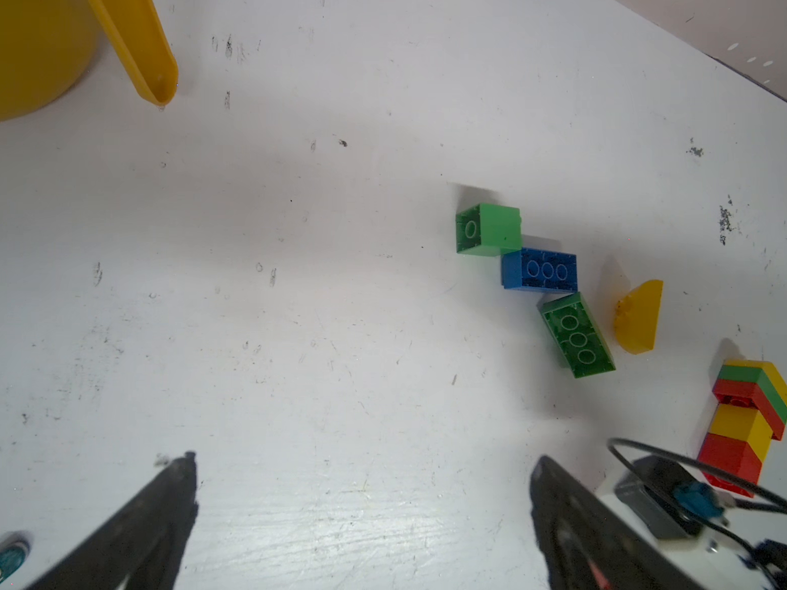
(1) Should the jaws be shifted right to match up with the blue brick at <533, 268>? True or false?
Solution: True.
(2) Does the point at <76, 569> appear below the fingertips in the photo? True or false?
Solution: True.
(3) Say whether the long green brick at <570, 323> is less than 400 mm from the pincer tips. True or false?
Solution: True.
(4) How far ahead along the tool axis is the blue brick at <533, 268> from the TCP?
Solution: 198 mm.
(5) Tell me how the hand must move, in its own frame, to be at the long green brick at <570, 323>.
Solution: Right by 181 mm / down by 76 mm / forward by 184 mm.
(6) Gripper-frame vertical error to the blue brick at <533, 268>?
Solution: Down by 34 mm.
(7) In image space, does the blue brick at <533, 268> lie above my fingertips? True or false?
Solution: True.
